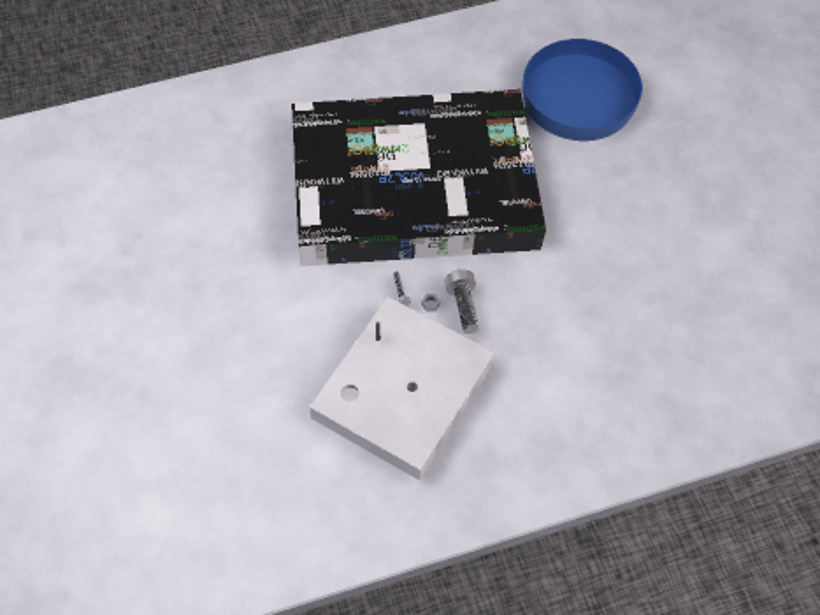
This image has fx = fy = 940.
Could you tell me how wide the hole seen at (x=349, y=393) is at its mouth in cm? 1.7
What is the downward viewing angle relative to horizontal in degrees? 59
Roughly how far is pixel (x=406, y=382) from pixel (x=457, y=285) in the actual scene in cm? 12.0
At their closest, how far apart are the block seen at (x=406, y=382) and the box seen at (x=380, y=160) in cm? 5.8
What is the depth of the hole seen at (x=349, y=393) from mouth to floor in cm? 0.7
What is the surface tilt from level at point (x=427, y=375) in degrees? 0
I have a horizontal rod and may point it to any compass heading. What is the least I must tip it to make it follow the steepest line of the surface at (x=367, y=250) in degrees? 89
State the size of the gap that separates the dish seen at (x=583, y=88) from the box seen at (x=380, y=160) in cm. 1.0
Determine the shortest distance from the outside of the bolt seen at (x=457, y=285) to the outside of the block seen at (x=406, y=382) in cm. 1.1
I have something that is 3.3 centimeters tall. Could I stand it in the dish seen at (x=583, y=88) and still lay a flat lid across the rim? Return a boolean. false
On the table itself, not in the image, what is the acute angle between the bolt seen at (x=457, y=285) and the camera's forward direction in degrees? 13
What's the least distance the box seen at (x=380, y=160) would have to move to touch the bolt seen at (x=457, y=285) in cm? 3.4
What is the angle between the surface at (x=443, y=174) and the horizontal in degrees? 0
